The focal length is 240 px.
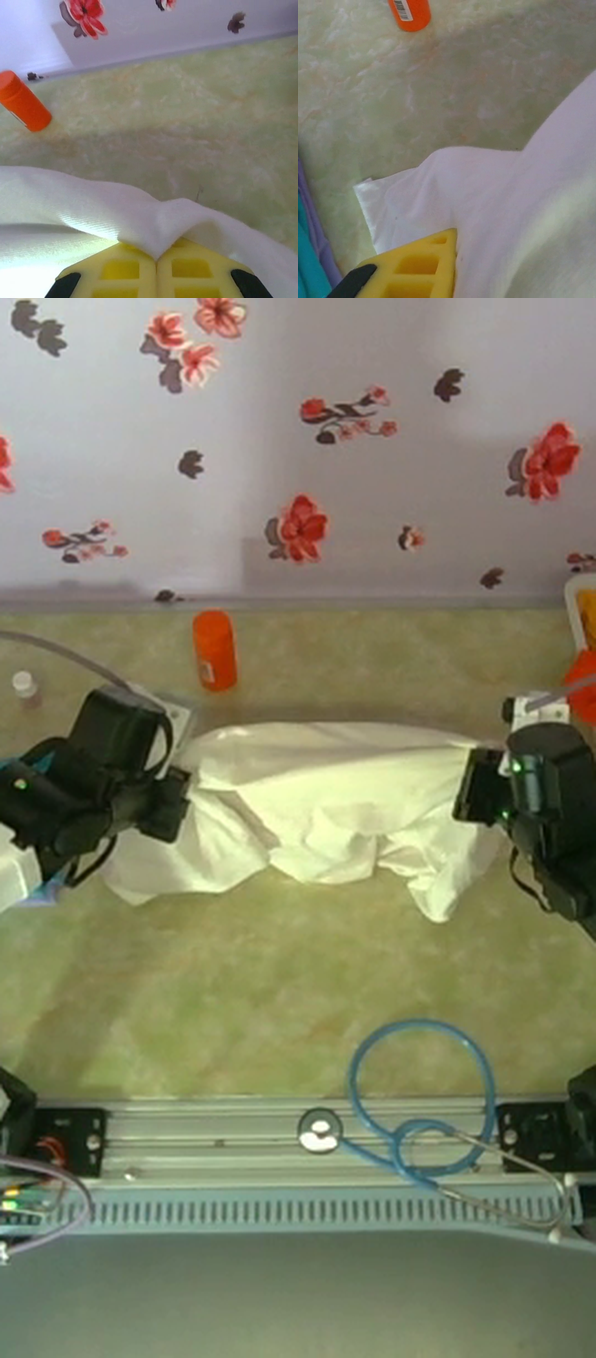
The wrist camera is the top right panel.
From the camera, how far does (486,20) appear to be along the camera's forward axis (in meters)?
0.344

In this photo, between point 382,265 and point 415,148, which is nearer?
point 382,265

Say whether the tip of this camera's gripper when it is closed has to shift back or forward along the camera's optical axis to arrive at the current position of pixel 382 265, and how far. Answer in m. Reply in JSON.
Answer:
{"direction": "back", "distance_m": 0.029}

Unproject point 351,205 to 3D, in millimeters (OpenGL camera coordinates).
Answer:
(-112, -67, -296)

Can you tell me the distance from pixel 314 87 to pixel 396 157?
0.515 ft

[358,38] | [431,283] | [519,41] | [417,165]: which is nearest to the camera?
[431,283]

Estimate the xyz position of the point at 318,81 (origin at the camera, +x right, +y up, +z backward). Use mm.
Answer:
(-176, 93, -347)

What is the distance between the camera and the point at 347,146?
317mm

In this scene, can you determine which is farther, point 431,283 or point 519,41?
point 519,41

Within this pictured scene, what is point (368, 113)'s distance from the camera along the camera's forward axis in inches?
12.81

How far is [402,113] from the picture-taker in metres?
0.320

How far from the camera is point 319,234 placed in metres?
0.276

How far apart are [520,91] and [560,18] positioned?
130mm

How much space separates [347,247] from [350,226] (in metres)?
0.022

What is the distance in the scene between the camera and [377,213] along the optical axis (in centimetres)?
28.2

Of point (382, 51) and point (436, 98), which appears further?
point (382, 51)

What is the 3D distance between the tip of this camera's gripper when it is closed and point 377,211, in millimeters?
211

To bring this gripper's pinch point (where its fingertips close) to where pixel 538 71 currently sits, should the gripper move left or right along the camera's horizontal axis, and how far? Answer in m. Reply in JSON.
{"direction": "right", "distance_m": 0.113}

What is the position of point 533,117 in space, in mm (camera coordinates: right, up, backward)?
(109, 40, -298)

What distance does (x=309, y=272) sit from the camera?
0.795 feet

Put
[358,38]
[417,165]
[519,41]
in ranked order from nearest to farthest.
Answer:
[417,165] → [519,41] → [358,38]

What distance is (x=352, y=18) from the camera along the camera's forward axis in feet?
1.215

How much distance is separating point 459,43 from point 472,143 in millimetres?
146

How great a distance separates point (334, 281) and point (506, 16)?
15.46 inches

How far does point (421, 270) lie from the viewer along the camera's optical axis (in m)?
0.073

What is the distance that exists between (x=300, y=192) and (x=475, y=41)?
28.8 centimetres

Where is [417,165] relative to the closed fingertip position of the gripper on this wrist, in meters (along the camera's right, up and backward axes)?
(-0.044, 0.010, -0.204)
